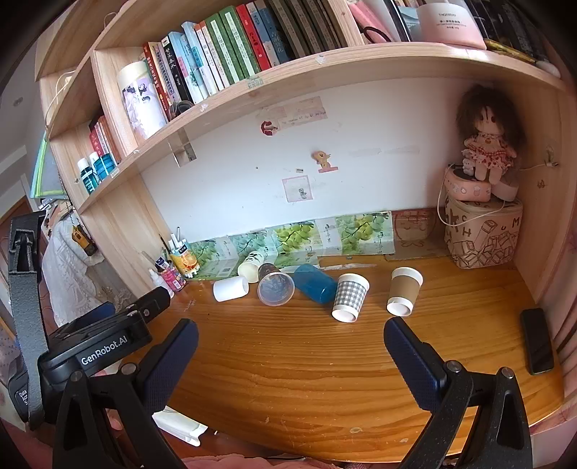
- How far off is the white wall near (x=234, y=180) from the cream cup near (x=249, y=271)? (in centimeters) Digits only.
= 26.8
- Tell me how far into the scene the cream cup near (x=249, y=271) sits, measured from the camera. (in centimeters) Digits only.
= 63.8
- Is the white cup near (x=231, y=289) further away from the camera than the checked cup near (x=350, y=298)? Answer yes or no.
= Yes.
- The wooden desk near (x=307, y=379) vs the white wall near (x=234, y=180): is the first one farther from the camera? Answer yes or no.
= No.
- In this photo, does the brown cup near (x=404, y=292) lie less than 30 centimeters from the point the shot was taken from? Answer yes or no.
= No.
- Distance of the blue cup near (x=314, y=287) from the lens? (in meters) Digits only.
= 0.501
